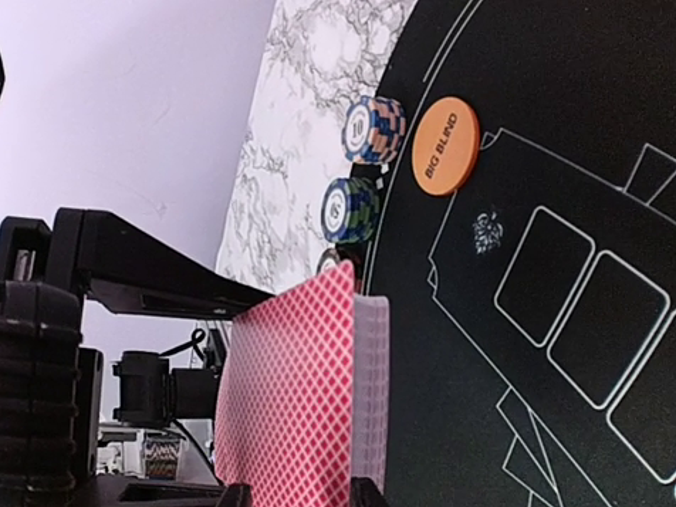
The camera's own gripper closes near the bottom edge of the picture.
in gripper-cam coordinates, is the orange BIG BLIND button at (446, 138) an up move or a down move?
The gripper should go up.

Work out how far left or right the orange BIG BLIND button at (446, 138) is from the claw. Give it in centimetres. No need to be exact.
7 cm to the right, more or less.

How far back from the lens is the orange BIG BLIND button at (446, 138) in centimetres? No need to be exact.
Estimated at 22 cm.

